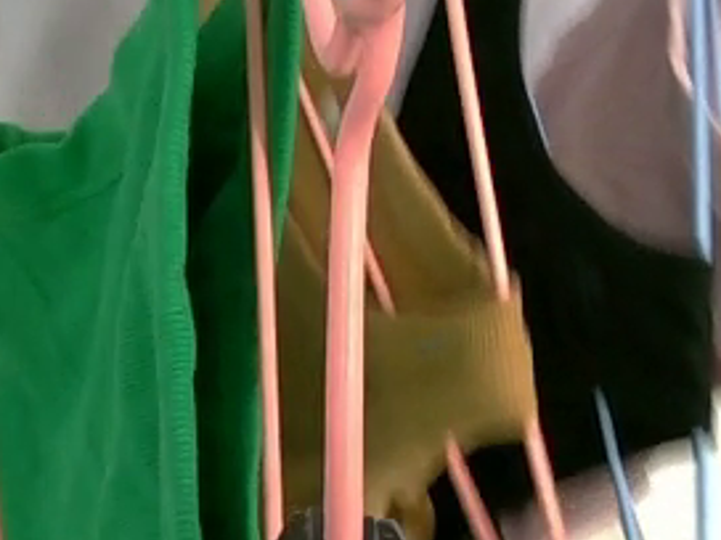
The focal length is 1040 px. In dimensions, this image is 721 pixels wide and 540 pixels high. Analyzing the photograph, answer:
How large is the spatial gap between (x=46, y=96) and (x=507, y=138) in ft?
1.13

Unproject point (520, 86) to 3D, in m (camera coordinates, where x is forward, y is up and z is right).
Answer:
(0.406, 0.069, 0.061)

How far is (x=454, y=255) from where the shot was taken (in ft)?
1.02

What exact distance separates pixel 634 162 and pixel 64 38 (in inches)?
12.72

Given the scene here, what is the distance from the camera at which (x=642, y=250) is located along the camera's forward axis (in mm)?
320

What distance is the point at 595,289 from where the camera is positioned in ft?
1.12

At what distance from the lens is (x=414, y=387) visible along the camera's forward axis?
0.958ft

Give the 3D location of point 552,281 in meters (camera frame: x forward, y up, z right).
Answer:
(0.357, -0.005, 0.066)

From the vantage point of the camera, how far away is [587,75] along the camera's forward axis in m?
0.60

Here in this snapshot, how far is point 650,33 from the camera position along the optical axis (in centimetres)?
49.3

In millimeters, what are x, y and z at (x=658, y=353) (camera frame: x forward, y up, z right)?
(334, -27, 97)

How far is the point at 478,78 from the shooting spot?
1.356 ft

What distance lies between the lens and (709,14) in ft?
1.61

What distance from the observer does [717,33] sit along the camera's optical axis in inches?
19.30
